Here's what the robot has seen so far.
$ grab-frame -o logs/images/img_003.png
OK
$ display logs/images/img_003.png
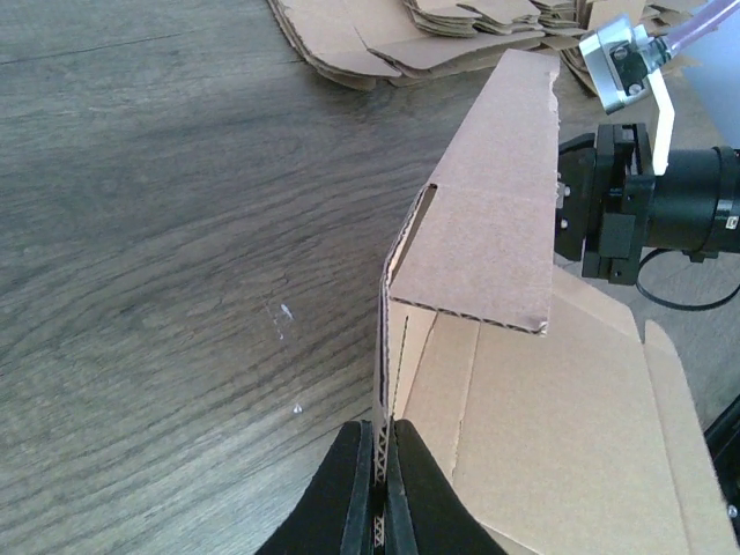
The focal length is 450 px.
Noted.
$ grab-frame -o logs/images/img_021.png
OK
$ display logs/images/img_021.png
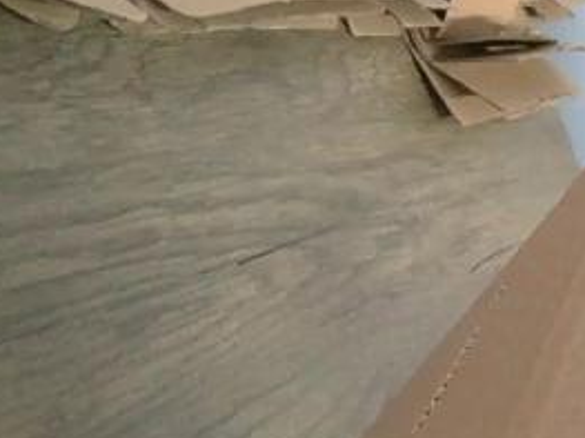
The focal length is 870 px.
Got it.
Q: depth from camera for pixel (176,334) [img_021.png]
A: 13.0 inches.
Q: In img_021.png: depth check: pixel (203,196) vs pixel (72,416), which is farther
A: Pixel (203,196).
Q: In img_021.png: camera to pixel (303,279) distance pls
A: 15.6 inches.
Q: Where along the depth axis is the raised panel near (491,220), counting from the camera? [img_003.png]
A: 4.8 inches.
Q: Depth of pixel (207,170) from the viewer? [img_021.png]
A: 14.8 inches.
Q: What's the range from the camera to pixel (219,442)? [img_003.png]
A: 10.4 inches.
